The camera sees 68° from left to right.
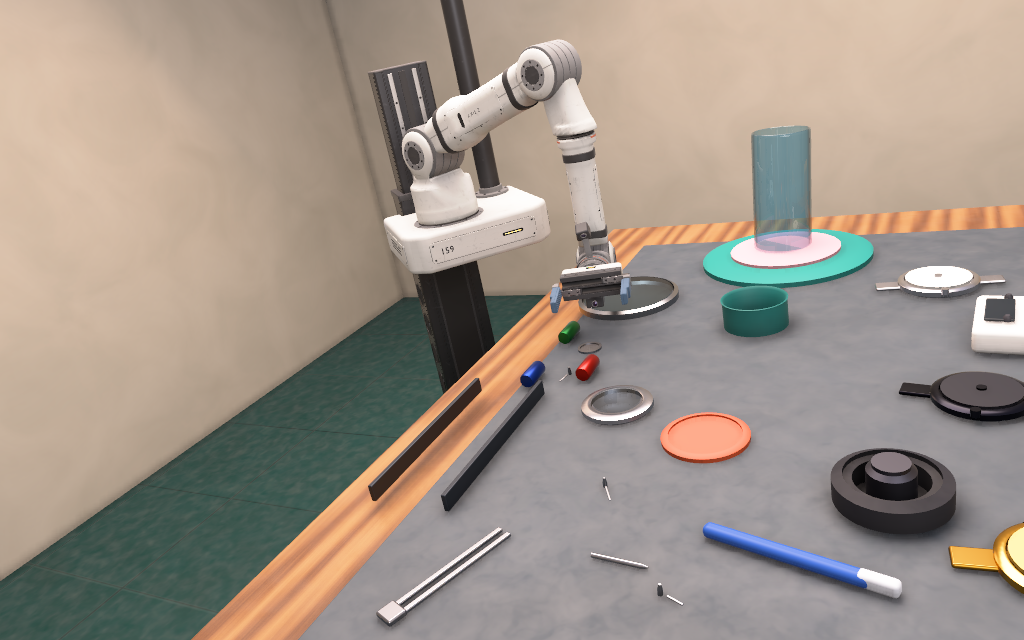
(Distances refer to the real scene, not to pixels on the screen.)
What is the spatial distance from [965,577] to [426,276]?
4.715 feet

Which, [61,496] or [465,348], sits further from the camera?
[61,496]

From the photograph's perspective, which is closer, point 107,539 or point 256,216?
point 107,539

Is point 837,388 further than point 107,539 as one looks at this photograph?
No

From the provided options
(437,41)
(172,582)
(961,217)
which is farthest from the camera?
(437,41)

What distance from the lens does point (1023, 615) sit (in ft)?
2.212

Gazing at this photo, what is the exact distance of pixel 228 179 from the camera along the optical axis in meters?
3.249

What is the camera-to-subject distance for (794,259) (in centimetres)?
152.7

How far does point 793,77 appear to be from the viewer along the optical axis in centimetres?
301.0

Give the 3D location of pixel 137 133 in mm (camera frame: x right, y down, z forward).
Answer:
(-1422, -708, 2868)

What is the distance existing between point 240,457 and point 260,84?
5.482 feet

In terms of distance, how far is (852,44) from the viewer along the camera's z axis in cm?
287.5

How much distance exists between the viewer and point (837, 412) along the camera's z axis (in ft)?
3.381

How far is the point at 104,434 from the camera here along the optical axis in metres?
2.750

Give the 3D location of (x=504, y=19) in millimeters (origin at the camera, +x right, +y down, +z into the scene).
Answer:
(-34, -1362, 3424)

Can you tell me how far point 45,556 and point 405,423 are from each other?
4.170 feet

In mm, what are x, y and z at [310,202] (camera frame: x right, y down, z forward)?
(-984, -574, 3690)

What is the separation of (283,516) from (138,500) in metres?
0.679

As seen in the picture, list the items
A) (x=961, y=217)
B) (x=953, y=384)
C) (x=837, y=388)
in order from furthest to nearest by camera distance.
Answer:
(x=961, y=217)
(x=837, y=388)
(x=953, y=384)

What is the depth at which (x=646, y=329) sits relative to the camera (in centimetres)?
141.0

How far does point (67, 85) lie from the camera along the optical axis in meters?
2.631

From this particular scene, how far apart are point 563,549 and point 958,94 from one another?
272.3 cm

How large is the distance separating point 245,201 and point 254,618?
273.0 cm
